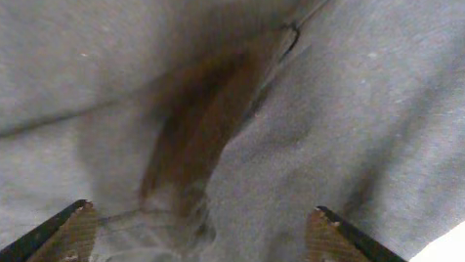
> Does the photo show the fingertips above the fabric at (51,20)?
No.
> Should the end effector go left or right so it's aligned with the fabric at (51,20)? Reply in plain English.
I'm going with left.
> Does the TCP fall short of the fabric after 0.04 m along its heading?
Yes.
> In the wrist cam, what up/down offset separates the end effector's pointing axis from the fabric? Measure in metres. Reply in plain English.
Target offset 0.046 m up.
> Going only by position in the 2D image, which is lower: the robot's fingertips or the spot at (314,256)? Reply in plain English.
The spot at (314,256) is lower in the 2D image.
